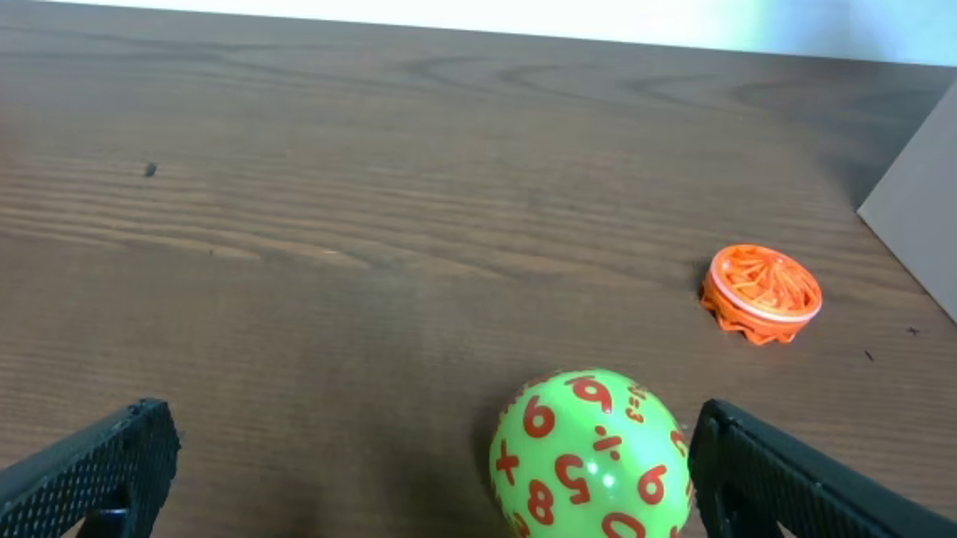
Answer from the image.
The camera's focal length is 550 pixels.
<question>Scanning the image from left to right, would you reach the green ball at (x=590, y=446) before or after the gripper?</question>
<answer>after</answer>
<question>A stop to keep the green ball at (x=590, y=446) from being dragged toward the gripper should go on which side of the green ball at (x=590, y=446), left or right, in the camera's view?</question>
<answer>left</answer>
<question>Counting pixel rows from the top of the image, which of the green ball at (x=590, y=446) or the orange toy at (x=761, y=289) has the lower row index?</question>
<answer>the orange toy</answer>
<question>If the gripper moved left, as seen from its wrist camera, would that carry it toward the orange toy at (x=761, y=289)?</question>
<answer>no</answer>
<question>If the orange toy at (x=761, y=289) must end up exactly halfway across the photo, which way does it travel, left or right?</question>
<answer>left</answer>
